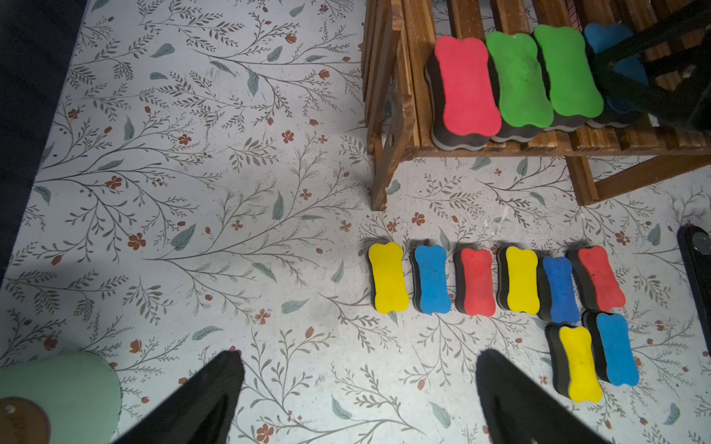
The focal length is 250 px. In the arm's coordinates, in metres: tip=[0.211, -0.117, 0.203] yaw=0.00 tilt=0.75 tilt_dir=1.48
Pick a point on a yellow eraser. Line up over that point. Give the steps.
Yellow eraser: at (383, 253)
Spot straight below the gripper: (340, 319)
Offset right in the image: about 0.048 m
Offset up in the image: about 0.067 m
Image right, in the arm's axes = (cos(yaw), sin(yaw)) = (cos(0.00), sin(0.00)) = (1.000, 0.000)
Image up, in the arm's axes = (-sin(yaw), cos(yaw)) = (0.000, 1.000)
Move = offset right * image right + offset up * image up = 0.048 * (1.000, 0.000) + 0.067 * (0.000, 1.000) = (0.048, 0.067) m
Goal = tip + move = (0.211, -0.117) + (0.048, 0.067) = (0.259, -0.050) m
Distance to move = sqrt(0.048^2 + 0.067^2) = 0.082 m
Lined up before moving (within 0.02 m)? 0.082 >= 0.02, so no
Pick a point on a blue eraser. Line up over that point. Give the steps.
Blue eraser: at (433, 299)
Spot straight below the gripper: (340, 319)
Offset right in the image: about 0.102 m
Offset up in the image: about 0.020 m
Image right, in the arm's axes = (cos(yaw), sin(yaw)) = (cos(0.00), sin(0.00)) = (1.000, 0.000)
Image up, in the arm's axes = (-sin(yaw), cos(yaw)) = (0.000, 1.000)
Move = offset right * image right + offset up * image up = 0.102 * (1.000, 0.000) + 0.020 * (0.000, 1.000) = (0.102, 0.020) m
Goal = tip + move = (0.211, -0.117) + (0.102, 0.020) = (0.313, -0.097) m
Distance to move = sqrt(0.102^2 + 0.020^2) = 0.104 m
Lined up before moving (within 0.02 m)? 0.104 >= 0.02, so no
